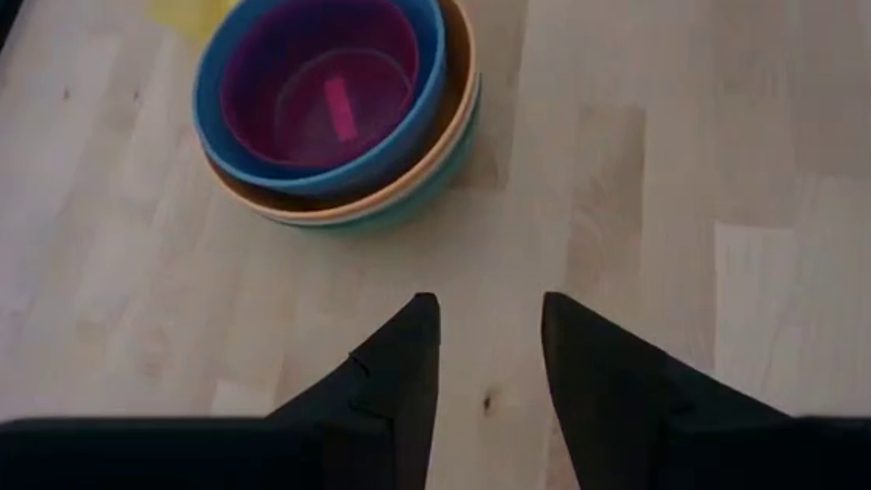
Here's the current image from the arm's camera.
How far should the hand move laterally to line up with the yellow bowl @ (x=297, y=210) (inches)? Reply in plain English.
Compared with the fingertips, the yellow bowl @ (x=297, y=210) sits off to the side by 3.6 inches left.
In gripper-forward terms, how far away is the yellow bowl @ (x=297, y=210) from the tips (inches)? Reply in plain English.
The approach-axis offset between the TCP and the yellow bowl @ (x=297, y=210) is 6.1 inches.
